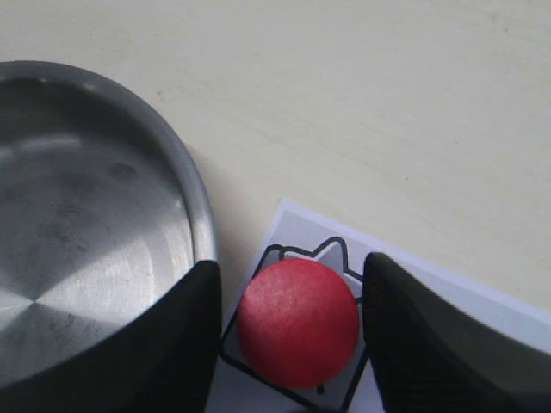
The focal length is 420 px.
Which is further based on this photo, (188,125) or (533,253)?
(188,125)

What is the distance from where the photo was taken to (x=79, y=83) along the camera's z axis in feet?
0.543

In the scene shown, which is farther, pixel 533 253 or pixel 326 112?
pixel 326 112

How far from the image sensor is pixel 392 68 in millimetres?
199

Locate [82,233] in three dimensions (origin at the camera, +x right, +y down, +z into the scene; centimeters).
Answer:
(-8.4, 1.9, 18.7)

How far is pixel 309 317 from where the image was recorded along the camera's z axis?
0.112 meters

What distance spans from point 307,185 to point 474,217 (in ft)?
0.225

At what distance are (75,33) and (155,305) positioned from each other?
193mm

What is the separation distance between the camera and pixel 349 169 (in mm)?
185

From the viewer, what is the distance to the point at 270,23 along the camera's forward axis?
0.216m

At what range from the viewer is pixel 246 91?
20.4 cm

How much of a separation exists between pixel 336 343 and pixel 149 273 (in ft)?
0.316

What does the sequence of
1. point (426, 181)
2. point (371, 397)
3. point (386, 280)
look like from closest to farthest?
1. point (386, 280)
2. point (371, 397)
3. point (426, 181)

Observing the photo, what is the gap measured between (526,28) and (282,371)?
0.188 meters

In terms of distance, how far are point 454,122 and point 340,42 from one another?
6.6 centimetres

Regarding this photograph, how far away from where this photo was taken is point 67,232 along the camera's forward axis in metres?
0.188

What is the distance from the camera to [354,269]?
17.1 cm

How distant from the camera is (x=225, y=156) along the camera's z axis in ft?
0.637

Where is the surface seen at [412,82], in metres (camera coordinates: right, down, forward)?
(0.063, -0.049, 0.195)

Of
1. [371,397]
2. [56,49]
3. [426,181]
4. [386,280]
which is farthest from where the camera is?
[56,49]

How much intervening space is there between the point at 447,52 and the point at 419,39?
0.046 feet

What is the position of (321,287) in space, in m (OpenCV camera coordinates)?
(0.013, 0.027, 0.115)
